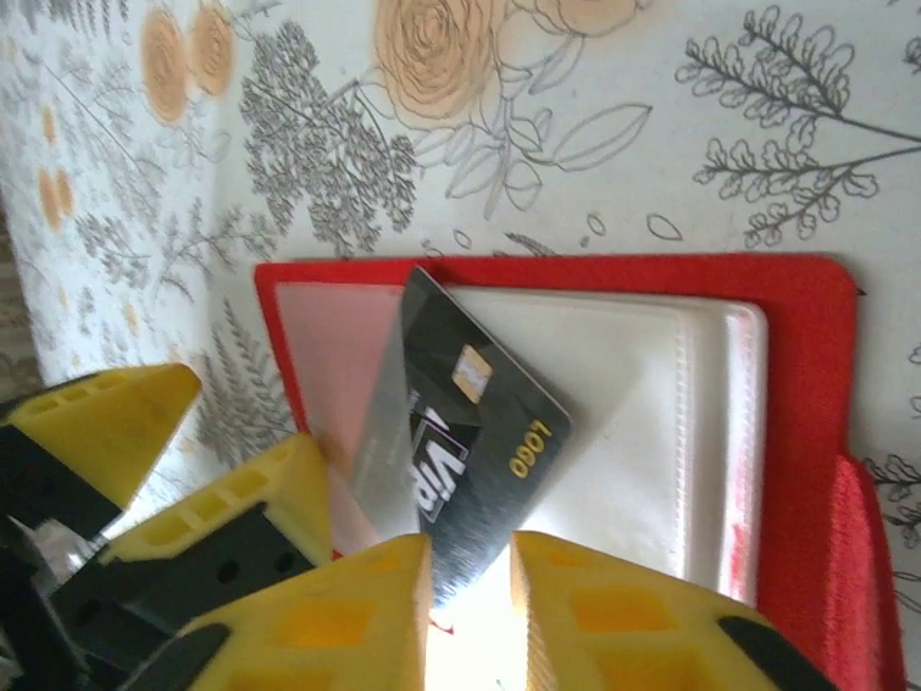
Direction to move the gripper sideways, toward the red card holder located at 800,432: right.
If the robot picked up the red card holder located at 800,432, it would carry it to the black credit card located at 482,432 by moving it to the left in the frame.
